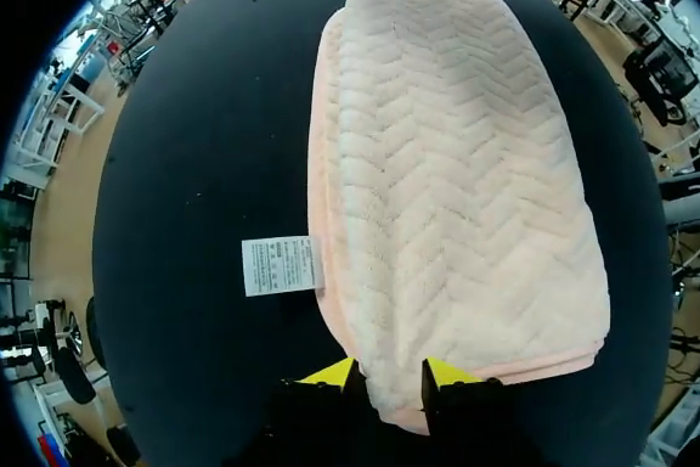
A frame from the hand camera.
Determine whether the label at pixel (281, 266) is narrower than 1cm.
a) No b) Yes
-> a
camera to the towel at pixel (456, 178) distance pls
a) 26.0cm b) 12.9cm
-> b
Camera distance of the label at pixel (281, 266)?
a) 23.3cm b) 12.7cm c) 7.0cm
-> b
